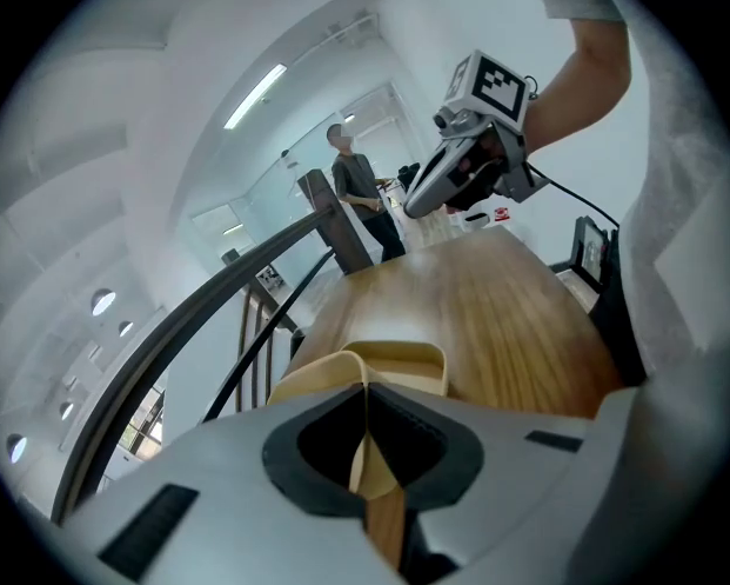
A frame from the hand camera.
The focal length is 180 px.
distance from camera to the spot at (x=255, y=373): 1.8m.
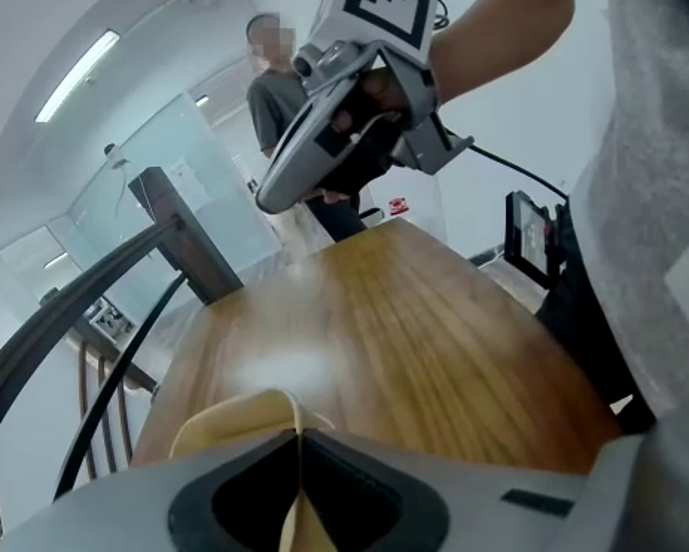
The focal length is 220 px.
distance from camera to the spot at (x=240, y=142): 3.9m.
